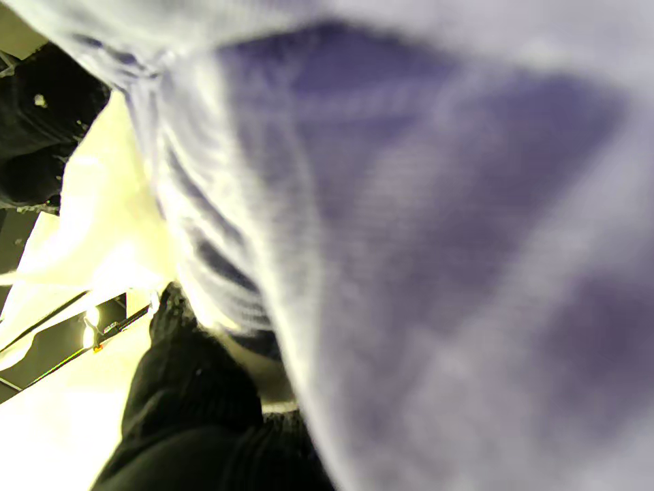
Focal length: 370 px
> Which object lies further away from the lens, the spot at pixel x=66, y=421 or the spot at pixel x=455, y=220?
The spot at pixel x=66, y=421.
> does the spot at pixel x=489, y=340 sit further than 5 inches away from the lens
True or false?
False.
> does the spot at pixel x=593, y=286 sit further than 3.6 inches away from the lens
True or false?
False.
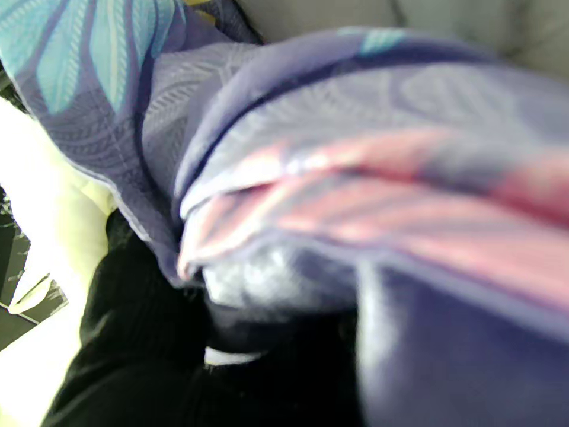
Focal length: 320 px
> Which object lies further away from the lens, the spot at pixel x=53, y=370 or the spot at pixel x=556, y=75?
The spot at pixel x=53, y=370.
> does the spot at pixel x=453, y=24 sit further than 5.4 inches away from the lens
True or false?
False.
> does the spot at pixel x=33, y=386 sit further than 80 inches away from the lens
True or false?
False.
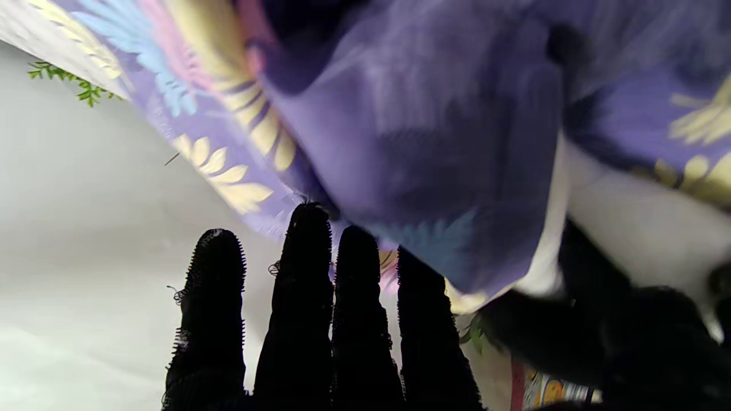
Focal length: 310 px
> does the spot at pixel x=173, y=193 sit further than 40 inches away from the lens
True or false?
False.
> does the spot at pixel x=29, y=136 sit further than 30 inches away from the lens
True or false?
False.
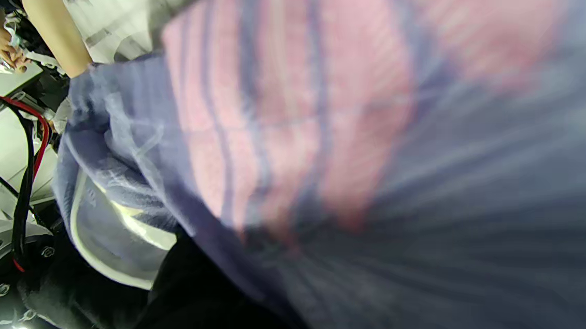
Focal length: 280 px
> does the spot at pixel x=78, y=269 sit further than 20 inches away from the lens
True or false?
False.
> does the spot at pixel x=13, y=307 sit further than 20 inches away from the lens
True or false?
False.
